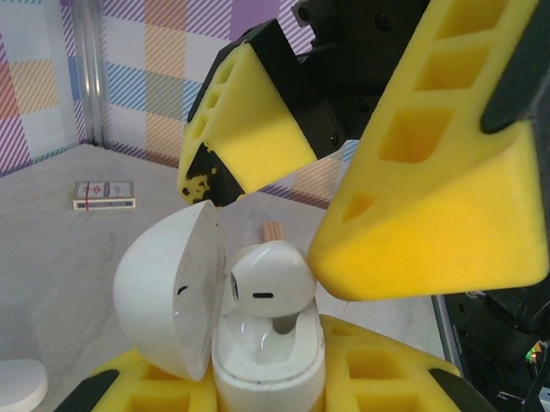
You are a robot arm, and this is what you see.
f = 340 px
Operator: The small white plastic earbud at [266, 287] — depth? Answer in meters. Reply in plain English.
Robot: The camera sees the small white plastic earbud at [266, 287] at a depth of 0.061 m.
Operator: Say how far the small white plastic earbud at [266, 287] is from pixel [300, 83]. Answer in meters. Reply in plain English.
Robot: The actual distance between the small white plastic earbud at [266, 287] and pixel [300, 83] is close to 0.102 m.
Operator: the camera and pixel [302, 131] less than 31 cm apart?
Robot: yes
